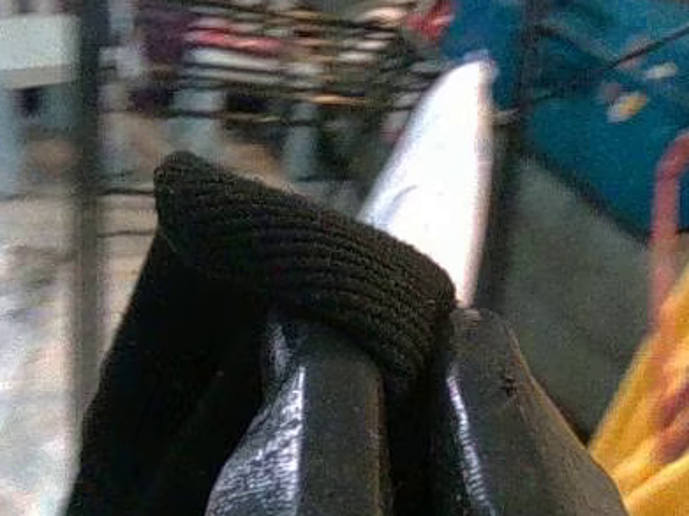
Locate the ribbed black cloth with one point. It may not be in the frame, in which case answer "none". [303, 268]
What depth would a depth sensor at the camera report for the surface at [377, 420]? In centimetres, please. 6.5
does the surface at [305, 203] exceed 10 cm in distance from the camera No
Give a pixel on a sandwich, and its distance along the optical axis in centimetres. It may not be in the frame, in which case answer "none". none
